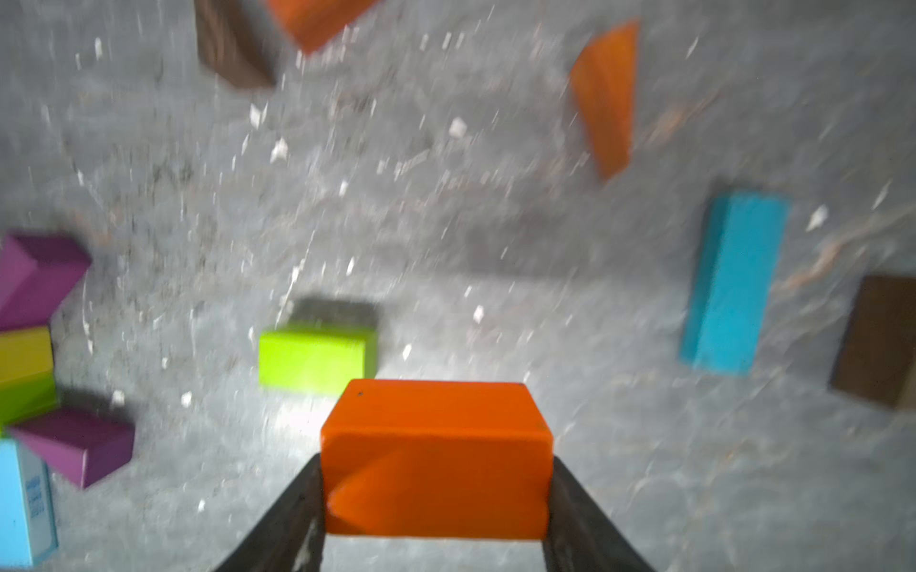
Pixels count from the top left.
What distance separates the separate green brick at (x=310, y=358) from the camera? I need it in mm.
179

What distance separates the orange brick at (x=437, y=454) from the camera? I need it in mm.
86

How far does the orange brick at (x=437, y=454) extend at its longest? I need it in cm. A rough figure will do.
6

